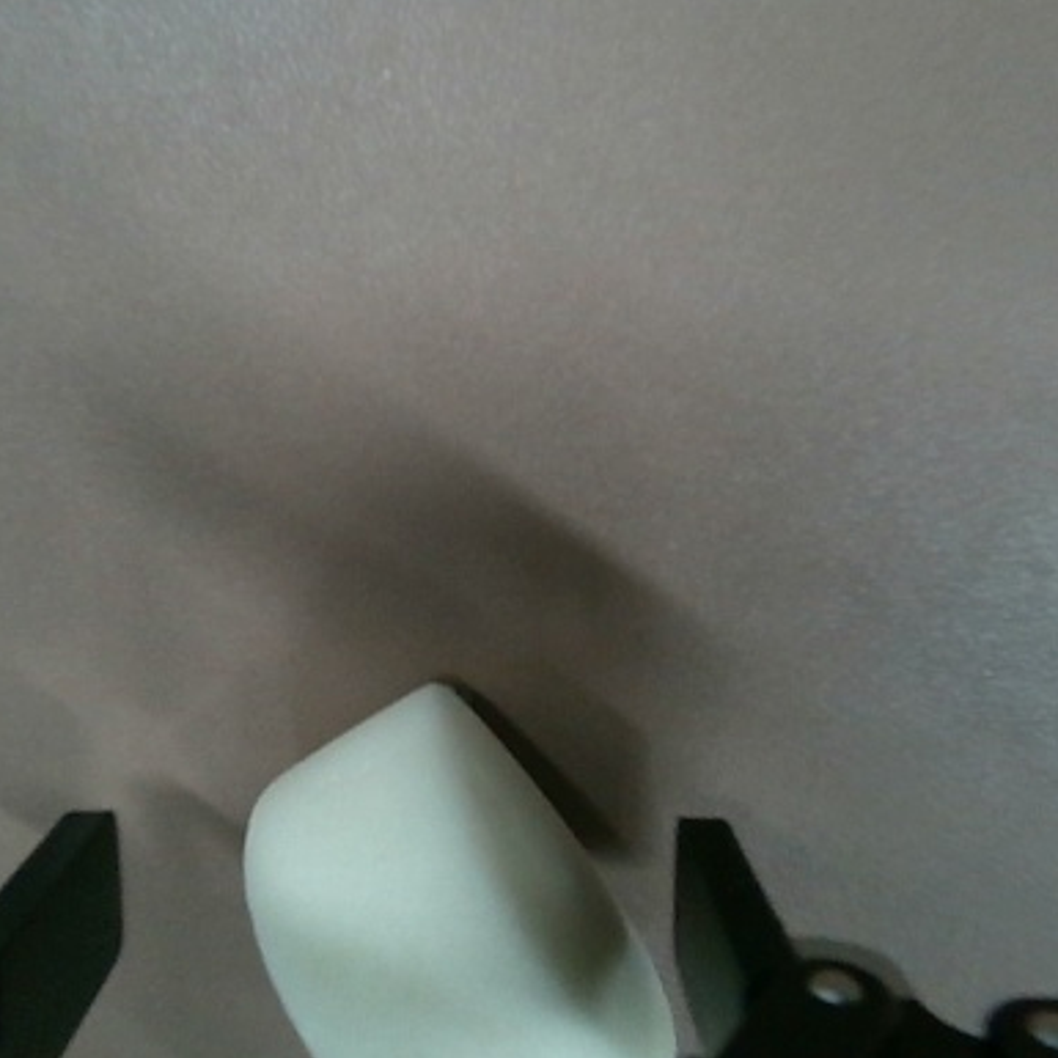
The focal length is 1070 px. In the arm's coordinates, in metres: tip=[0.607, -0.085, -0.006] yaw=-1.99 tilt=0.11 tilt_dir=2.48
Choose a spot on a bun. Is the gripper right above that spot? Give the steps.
Bun: at (454, 960)
Where the gripper would land: (395, 889)
Error right in the picture ≈ 0.010 m
Error up in the picture ≈ 0.009 m (as if seen from straight overhead; perspective puts the point's pixel below the landing spot)
Picture right, in the arm's axes = (cos(yaw), sin(yaw)) = (cos(-1.99), sin(-1.99)) = (-0.407, -0.913)
Picture up, in the arm's axes = (-sin(yaw), cos(yaw)) = (0.913, -0.407)
Move = error right × picture right + error up × picture up = 0.010 × (-0.407, -0.913) + 0.009 × (0.913, -0.407) = (0.004, -0.013) m
Goal = tip + move = (0.607, -0.085) + (0.004, -0.013) = (0.611, -0.098) m
Distance to move = √(0.004² + (-0.013)²) = 0.014 m
Lined up (within 0.02 m)? 0.014 < 0.02, so yes
